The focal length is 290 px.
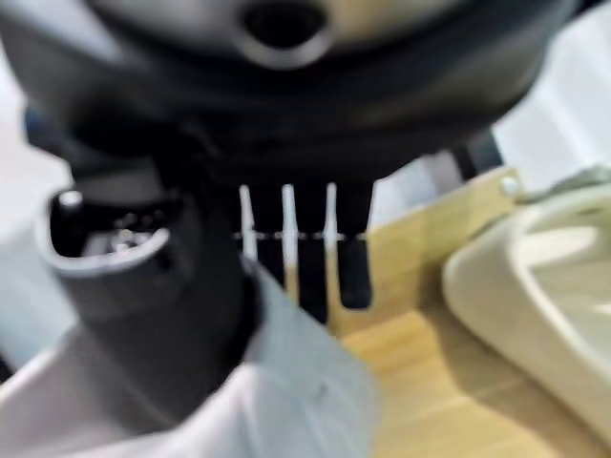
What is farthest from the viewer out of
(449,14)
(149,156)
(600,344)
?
(600,344)

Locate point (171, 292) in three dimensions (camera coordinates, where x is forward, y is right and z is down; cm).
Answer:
(6.4, -3.0, 1.2)

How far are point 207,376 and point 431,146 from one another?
7.8cm

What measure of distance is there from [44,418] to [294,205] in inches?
4.55

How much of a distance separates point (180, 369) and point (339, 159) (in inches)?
2.55

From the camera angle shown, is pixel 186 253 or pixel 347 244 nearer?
pixel 186 253

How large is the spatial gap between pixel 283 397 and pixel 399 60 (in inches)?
3.34

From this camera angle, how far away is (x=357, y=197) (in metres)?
0.116

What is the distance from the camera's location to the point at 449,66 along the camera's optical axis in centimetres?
4.2

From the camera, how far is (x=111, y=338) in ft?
0.214

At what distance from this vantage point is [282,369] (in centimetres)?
8.3

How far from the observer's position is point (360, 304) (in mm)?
130

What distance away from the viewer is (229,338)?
77mm

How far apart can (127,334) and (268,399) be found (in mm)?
39

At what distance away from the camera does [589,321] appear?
0.434ft

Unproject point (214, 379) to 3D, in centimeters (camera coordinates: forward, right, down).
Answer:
(7.5, -2.4, 3.7)

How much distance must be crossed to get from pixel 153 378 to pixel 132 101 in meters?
0.063

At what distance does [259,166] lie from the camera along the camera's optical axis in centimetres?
7.0

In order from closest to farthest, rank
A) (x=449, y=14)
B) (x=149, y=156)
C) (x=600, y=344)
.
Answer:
(x=449, y=14) < (x=149, y=156) < (x=600, y=344)

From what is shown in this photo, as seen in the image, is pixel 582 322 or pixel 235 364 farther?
pixel 582 322

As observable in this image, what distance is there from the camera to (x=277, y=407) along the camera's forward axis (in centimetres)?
8.0

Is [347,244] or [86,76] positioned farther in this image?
[347,244]

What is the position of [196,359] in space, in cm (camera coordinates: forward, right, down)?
(7.2, -2.8, 3.1)
